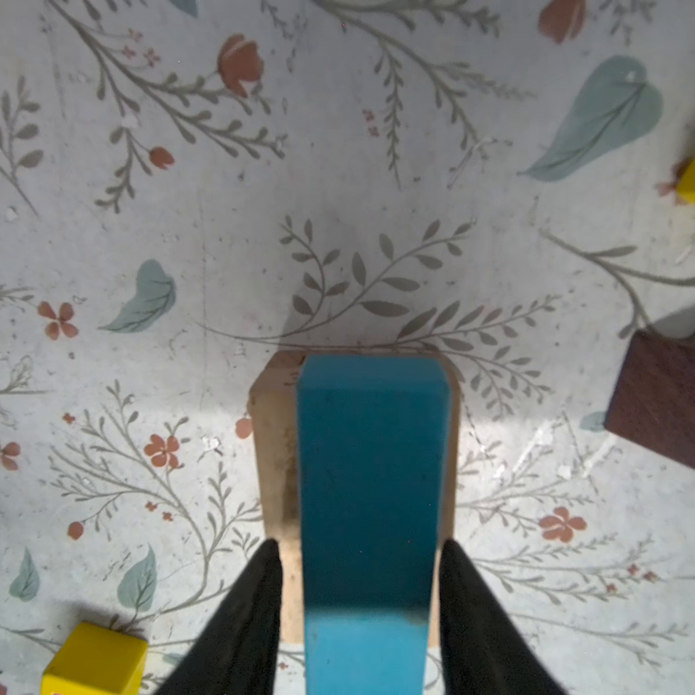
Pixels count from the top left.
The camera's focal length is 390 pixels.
Compared with the jaws, the tan planks at column 277, row 457 is off to the left.
According to the wrist camera, the blue plank at column 369, row 457 sits relative to the claw's center line at 33 mm up.
Taken left-right from the claw, the blue plank at column 369, row 457 is located 3 mm to the right.
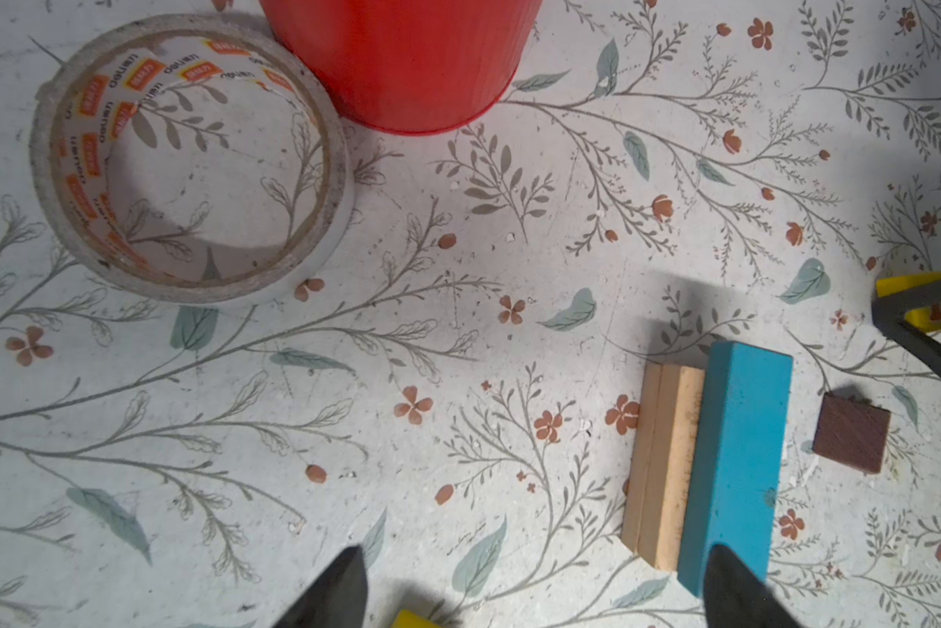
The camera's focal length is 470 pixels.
Compared with the jaws, the tape roll is off to the left.
According to the wrist camera, the tape roll sits relative to the claw's center line at 54 mm up.
Taken left-right from the claw, the blue plank is located 79 mm to the right.
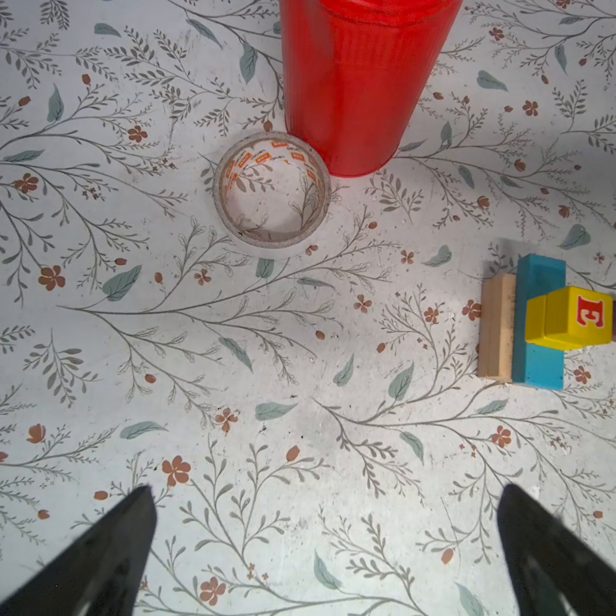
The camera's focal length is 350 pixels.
Compared with the jaws, the red cup at column 357, row 80 is off to the right.
According to the wrist camera, the red cup at column 357, row 80 sits relative to the claw's center line at 109 mm up.
Taken left-right from the claw, the tape roll at column 270, row 196 is located 42 mm to the left.
